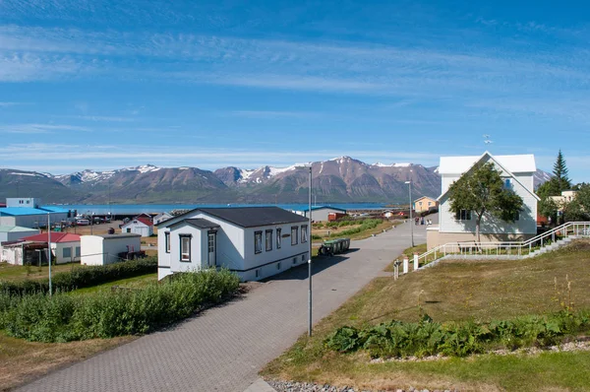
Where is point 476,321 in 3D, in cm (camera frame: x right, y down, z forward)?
(588, 406, 1484)

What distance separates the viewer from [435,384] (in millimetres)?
10680

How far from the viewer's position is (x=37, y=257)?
144 feet

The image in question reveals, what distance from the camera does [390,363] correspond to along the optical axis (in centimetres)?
1210

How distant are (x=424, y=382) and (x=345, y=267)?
81.7ft

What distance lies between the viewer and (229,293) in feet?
81.6

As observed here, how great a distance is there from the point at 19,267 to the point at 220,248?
2453 centimetres

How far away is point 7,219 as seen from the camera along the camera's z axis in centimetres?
7875

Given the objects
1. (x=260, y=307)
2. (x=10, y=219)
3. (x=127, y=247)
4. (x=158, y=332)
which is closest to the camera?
(x=158, y=332)

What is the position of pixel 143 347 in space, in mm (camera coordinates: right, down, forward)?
(-5374, 5339, 16188)

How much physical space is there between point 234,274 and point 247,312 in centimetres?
563

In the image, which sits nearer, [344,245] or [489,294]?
[489,294]

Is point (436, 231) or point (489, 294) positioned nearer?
point (489, 294)

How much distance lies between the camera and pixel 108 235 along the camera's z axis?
137 ft

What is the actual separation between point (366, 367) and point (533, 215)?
85.3 feet

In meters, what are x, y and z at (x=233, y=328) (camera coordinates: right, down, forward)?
(-2.48, 5.34, 18.47)

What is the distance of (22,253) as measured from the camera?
4350 cm

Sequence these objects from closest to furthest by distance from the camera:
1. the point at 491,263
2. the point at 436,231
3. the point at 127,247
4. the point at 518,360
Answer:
the point at 518,360 < the point at 491,263 < the point at 436,231 < the point at 127,247

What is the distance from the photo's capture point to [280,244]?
3428 cm

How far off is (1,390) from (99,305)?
5.88 metres

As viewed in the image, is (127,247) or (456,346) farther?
(127,247)

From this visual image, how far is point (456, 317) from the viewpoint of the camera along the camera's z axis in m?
15.9

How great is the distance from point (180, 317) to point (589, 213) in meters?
38.6
